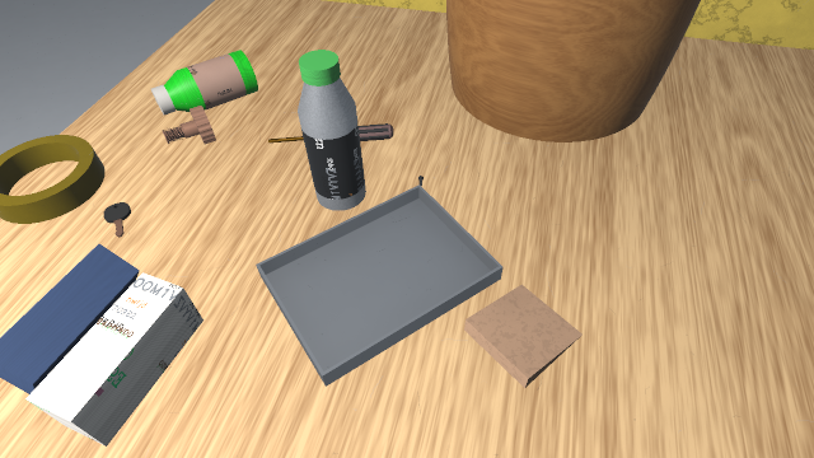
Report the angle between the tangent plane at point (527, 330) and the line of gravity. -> 77°.
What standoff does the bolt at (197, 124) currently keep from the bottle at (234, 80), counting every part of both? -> 0.019 metres.
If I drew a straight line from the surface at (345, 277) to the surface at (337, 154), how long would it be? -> 0.102 metres.
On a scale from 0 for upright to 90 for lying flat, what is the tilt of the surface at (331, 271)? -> 90°.
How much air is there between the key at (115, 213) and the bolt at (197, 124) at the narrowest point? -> 0.077 metres.
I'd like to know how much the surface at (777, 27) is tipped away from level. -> 90°.
